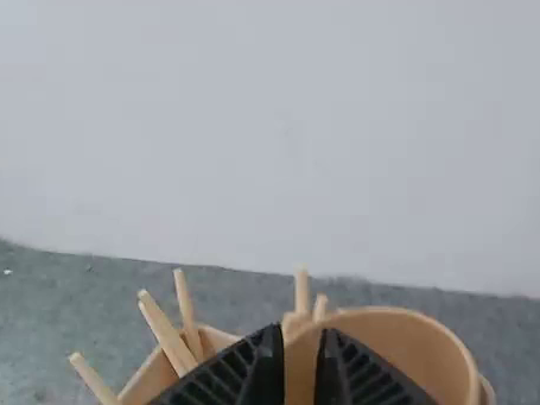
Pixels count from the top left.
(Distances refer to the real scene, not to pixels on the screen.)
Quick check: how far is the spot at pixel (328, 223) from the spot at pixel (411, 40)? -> roughly 7.5 inches
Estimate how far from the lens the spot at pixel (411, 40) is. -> roughly 15.4 inches
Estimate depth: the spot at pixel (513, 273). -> roughly 18.0 inches
